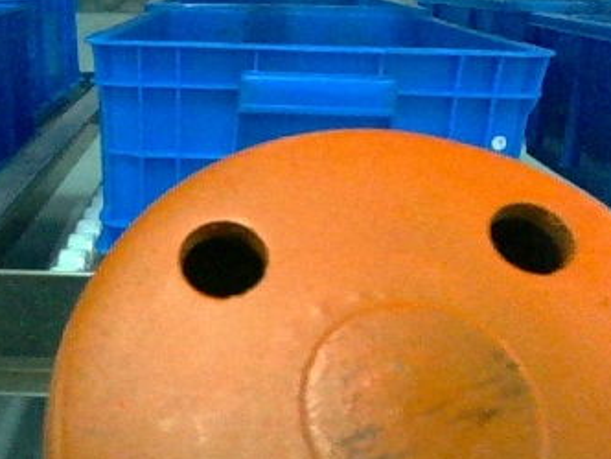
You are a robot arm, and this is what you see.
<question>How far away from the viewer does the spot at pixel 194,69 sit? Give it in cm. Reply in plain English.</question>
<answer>The depth of the spot at pixel 194,69 is 50 centimetres.</answer>
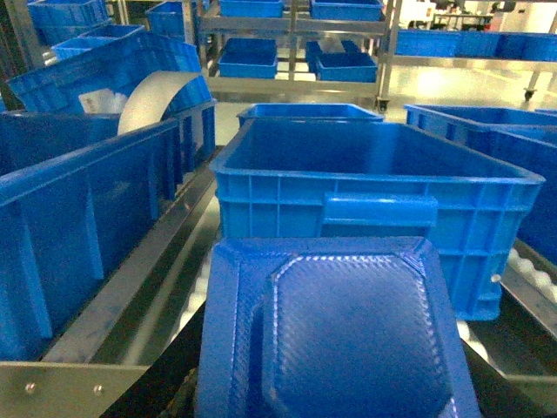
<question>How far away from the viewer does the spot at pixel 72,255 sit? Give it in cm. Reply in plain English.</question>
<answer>The depth of the spot at pixel 72,255 is 36 centimetres.</answer>
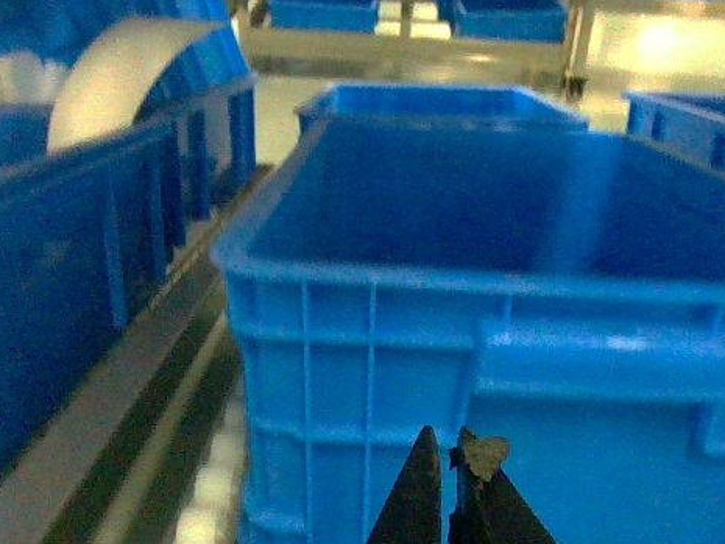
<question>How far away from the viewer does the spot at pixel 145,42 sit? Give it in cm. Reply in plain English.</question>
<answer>The depth of the spot at pixel 145,42 is 58 centimetres.</answer>
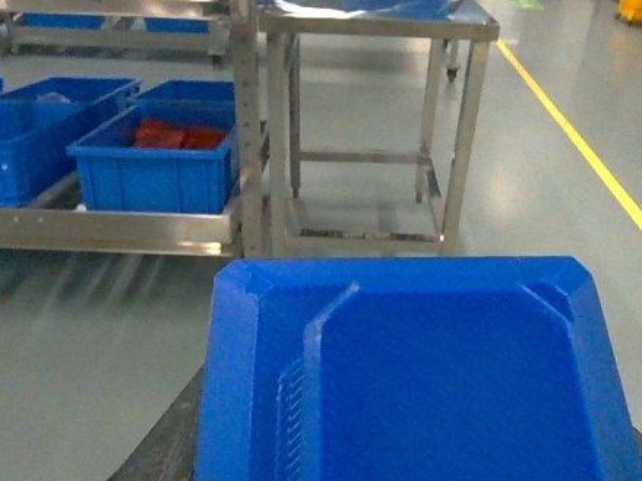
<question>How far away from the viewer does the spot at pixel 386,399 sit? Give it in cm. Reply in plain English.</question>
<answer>The depth of the spot at pixel 386,399 is 6 centimetres.</answer>
